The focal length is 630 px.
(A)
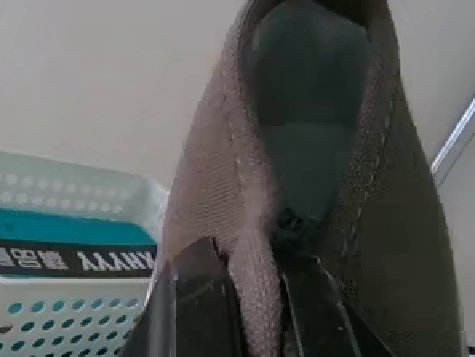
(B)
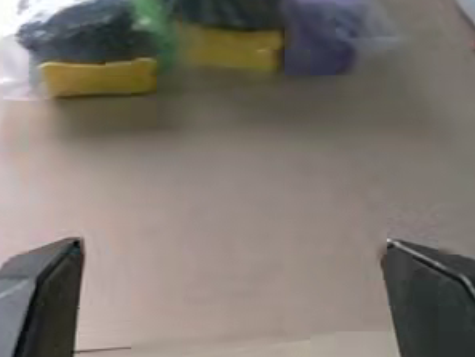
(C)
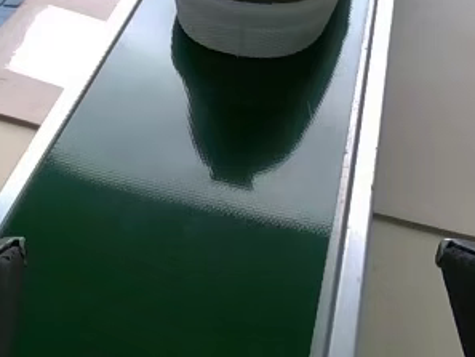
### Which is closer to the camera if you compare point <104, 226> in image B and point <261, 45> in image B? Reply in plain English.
Point <104, 226> in image B.

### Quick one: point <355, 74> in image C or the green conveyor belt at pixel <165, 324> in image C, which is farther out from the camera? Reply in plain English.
Point <355, 74> in image C is further.

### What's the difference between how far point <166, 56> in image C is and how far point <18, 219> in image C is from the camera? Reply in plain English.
That's about 5.4 centimetres.

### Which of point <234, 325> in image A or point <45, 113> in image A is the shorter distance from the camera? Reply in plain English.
Should be point <234, 325> in image A.

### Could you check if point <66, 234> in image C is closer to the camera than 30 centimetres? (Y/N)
Y.

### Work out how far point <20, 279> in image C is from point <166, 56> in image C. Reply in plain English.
About 14.5 centimetres, straight-line.

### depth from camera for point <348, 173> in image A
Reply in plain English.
The depth is 10.0 centimetres.

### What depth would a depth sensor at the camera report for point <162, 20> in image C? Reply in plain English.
Somewhere near 24.6 centimetres.

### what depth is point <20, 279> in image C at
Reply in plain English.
I'd say 9.8 centimetres.

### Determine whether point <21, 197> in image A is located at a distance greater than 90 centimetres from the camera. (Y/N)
N.

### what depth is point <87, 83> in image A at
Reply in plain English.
Point <87, 83> in image A sits about 66.1 centimetres away.

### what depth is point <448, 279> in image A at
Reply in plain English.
The depth is 11.1 centimetres.

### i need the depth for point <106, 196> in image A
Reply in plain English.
53.1 centimetres or so.

